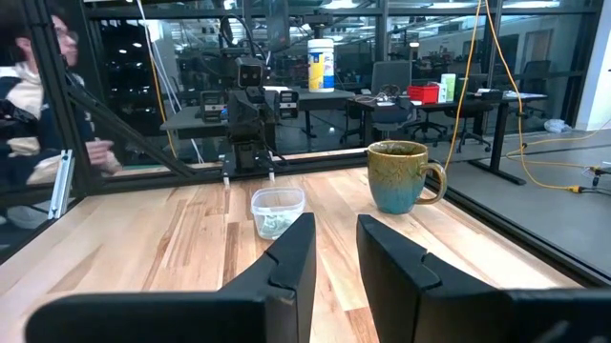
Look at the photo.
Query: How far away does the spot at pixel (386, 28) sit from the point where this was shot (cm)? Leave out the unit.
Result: 348.7
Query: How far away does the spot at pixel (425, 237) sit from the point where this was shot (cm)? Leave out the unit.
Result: 46.6
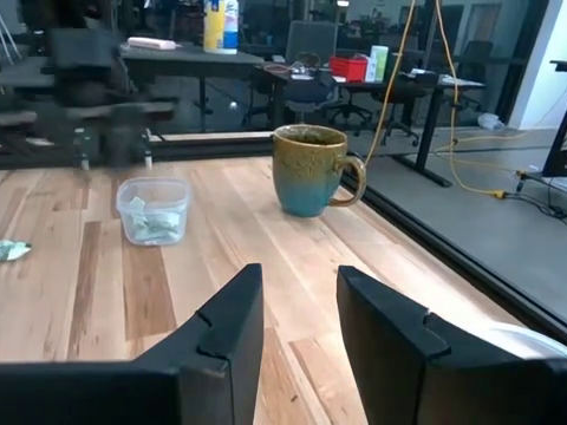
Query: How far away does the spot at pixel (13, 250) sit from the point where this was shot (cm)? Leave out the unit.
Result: 39.8
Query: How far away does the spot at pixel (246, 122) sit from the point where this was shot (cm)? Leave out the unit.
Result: 362.8
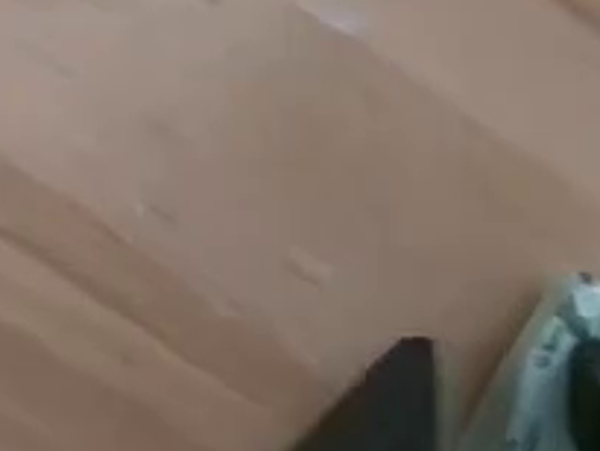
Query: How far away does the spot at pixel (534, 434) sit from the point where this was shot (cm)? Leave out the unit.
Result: 11.0
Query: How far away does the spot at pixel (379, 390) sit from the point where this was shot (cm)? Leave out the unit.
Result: 9.1
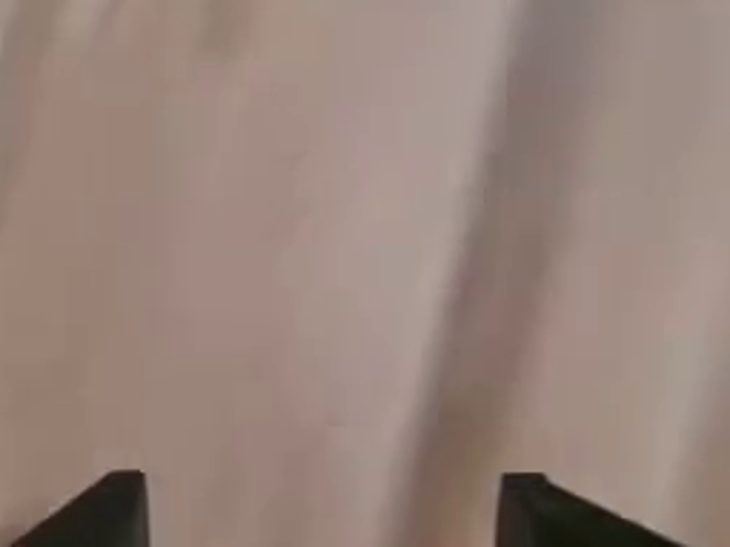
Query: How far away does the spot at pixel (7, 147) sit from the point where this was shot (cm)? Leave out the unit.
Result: 18.3
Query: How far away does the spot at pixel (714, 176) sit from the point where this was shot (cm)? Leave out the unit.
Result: 16.2
